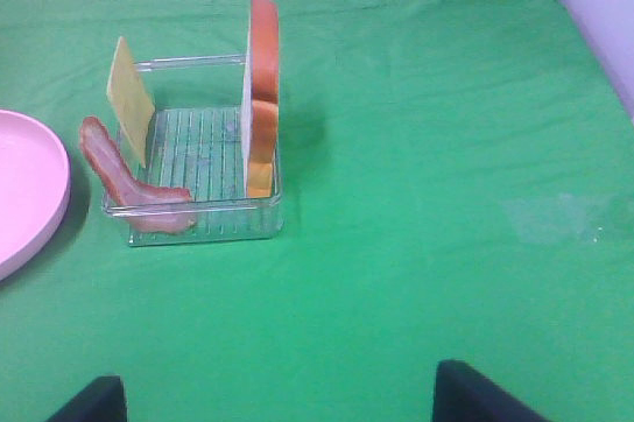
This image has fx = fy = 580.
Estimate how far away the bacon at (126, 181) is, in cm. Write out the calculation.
Physical size: about 9.9 cm
Edges: (79, 144), (186, 228)
Size in pixels = sqrt((186 - 79)^2 + (228 - 144)^2) = 136 px
Depth = focal length * physical size / size in pixels = 580 * 9.9 / 136 = 42.2 cm
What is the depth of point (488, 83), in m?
0.572
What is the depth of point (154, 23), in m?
0.670
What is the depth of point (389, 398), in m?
0.373
